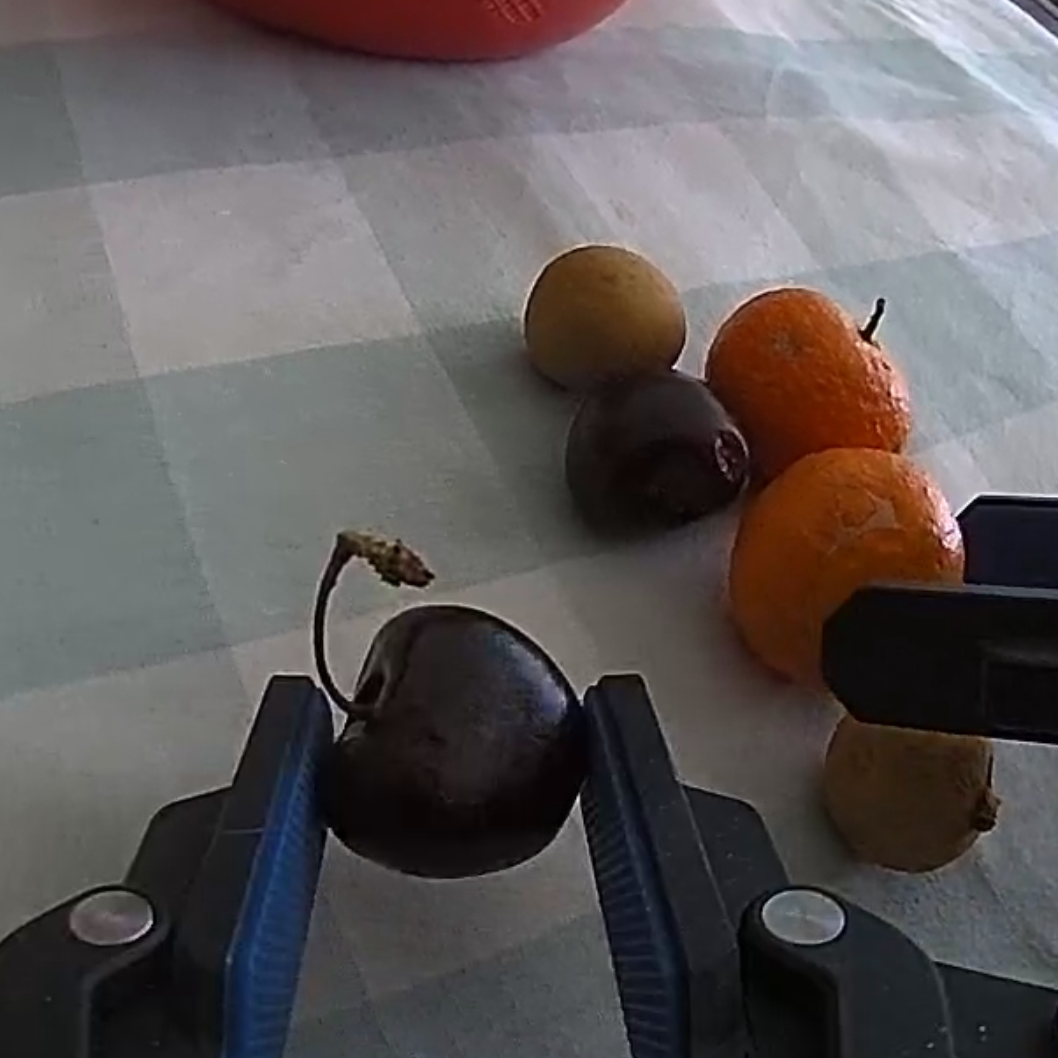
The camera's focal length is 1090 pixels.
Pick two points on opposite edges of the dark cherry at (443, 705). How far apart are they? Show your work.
True span ≈ 2.7 cm
Edges: (333, 705), (580, 705)
Apparent span = 580 - 333 = 247 px
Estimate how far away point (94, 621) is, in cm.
14.8
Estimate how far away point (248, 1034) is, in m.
0.071
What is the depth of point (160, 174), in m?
0.214
